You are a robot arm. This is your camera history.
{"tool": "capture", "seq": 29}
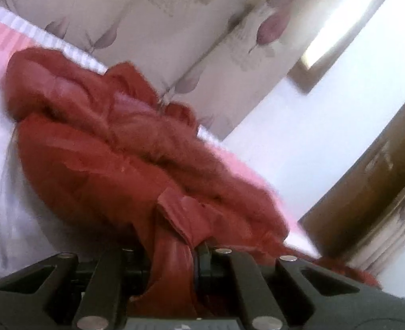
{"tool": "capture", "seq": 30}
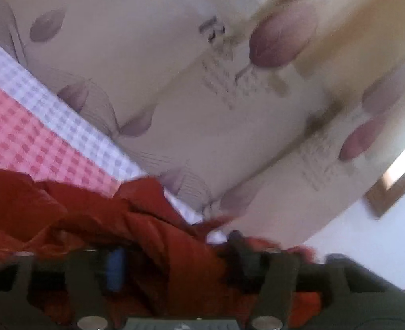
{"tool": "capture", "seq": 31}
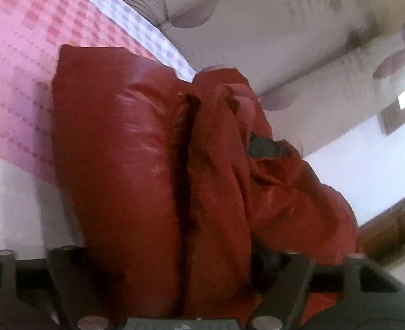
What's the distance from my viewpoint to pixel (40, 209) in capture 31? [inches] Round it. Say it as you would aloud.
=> five inches
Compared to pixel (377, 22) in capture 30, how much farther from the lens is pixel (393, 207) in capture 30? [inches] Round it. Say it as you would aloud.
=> nine inches
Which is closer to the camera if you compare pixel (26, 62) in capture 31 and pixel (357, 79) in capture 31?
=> pixel (26, 62) in capture 31
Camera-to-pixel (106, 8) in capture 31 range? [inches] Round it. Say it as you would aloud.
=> fourteen inches
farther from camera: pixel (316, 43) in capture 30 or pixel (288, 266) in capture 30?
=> pixel (316, 43) in capture 30
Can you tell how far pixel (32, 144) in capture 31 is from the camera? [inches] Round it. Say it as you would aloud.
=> six inches
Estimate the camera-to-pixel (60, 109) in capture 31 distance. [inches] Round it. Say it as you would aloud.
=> five inches
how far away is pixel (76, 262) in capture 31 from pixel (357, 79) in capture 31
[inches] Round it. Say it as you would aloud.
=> twenty-six inches
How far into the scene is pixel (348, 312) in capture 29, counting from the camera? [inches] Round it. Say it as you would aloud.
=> two inches
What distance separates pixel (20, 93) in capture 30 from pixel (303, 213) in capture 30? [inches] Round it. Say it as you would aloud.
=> twenty-five inches
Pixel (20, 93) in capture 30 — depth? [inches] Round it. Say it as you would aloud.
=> sixteen inches
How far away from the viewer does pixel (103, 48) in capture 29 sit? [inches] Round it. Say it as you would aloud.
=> twenty-seven inches
